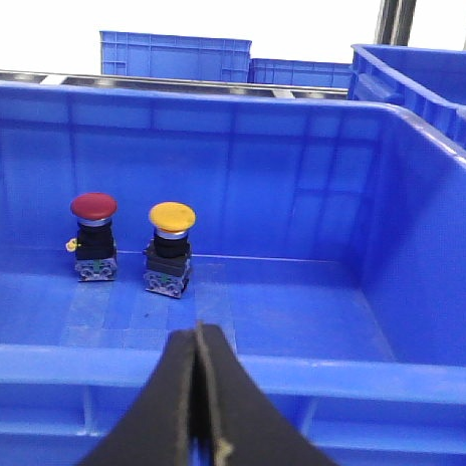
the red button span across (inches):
1.5
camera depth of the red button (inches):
15.9
